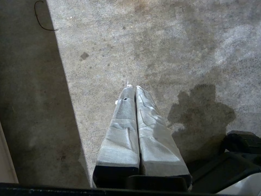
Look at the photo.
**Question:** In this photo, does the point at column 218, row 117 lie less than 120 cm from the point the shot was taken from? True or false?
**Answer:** True.

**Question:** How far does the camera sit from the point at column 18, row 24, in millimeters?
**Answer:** 494 mm.

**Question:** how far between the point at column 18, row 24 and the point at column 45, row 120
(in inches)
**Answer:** 11.7 in.

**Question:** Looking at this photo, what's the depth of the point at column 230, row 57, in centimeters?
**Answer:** 52.9 cm.

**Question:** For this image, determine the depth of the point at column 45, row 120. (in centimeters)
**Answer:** 53.2 cm.

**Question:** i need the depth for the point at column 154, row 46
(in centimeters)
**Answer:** 51.6 cm.

